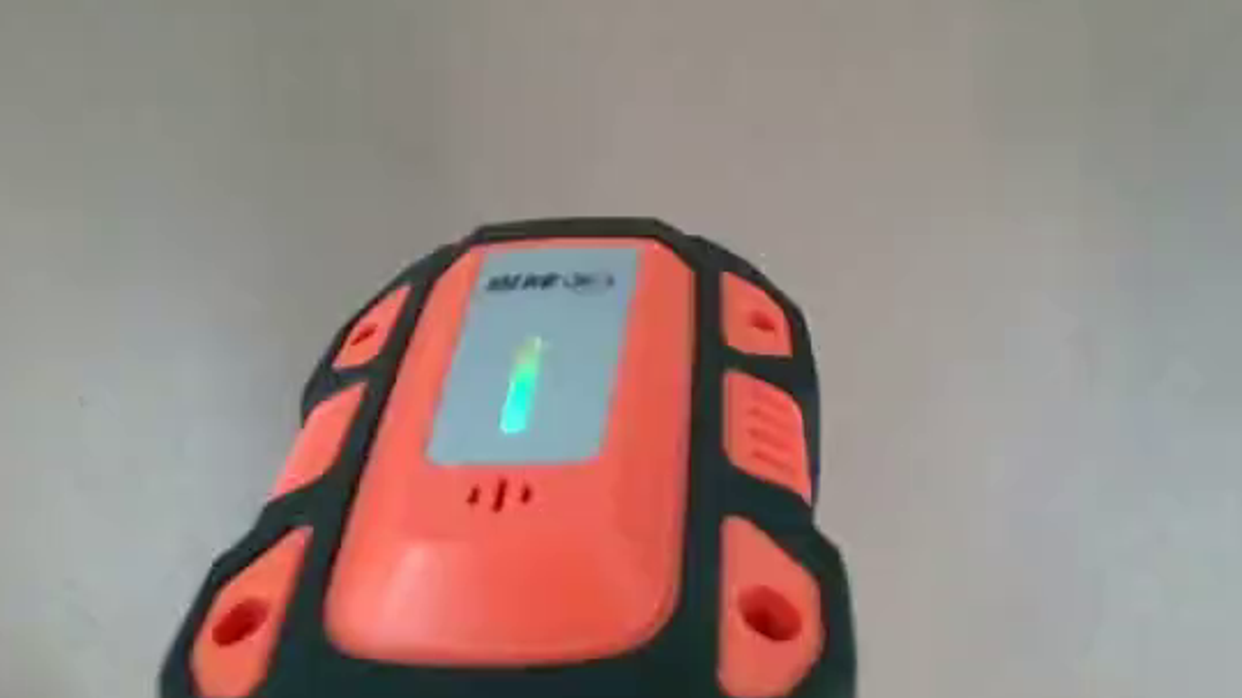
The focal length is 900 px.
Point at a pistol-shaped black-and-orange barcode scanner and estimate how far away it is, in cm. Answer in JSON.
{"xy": [505, 692], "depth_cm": 7.1}
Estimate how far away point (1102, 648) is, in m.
0.315
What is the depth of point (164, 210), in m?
0.297
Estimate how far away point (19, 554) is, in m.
0.350
